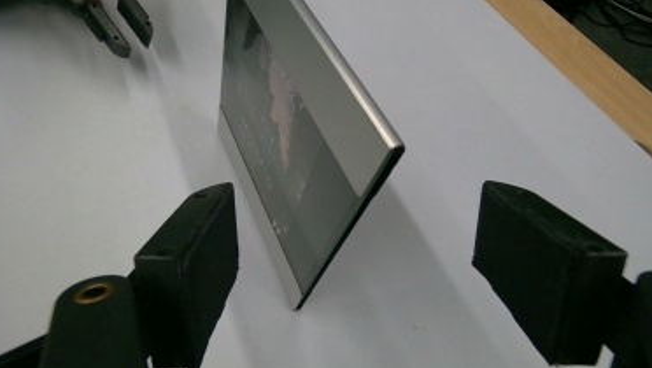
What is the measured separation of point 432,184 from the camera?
0.295 meters

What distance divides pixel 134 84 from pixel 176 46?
5.6 centimetres

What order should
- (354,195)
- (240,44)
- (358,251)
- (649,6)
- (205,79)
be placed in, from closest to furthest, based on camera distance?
(354,195), (240,44), (358,251), (205,79), (649,6)

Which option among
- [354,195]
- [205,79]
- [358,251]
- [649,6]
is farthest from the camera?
[649,6]

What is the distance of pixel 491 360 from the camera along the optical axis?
0.780ft

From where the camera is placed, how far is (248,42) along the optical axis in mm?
210

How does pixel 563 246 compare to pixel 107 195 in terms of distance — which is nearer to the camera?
pixel 563 246

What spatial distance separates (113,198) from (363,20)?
284 millimetres

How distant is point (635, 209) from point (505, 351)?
0.166m

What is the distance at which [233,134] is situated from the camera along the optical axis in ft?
0.899

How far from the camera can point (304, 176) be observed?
18.9cm

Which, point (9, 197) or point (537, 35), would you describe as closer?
point (9, 197)

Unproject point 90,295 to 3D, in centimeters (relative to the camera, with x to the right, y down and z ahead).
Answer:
(-4.1, 1.9, 6.6)

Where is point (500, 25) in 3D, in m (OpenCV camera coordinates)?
(0.182, -0.166, 0.396)

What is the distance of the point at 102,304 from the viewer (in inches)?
2.45

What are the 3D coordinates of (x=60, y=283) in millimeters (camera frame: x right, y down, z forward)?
(-170, 63, 241)

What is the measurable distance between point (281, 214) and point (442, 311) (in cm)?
12.4

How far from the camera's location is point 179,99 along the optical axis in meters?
0.319

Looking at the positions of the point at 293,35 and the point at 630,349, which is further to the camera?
the point at 293,35

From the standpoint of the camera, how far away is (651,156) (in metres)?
0.345

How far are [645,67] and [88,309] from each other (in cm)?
202.1

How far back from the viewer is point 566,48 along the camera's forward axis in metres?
0.407

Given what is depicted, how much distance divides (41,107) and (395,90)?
29.6cm
